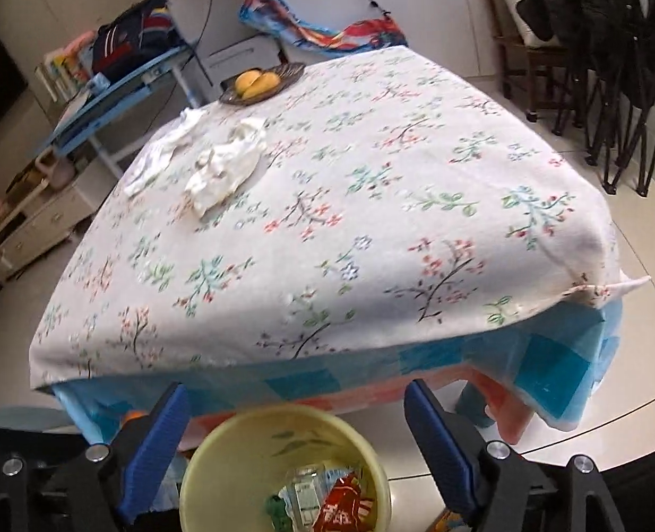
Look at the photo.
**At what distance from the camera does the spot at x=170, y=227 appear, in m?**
0.259

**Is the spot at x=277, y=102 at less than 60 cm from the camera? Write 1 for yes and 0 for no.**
1

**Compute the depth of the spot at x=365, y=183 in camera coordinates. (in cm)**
21.2

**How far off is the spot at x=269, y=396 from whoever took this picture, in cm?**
27.2

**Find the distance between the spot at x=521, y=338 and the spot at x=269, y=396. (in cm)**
21.8

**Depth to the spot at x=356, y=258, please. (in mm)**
168

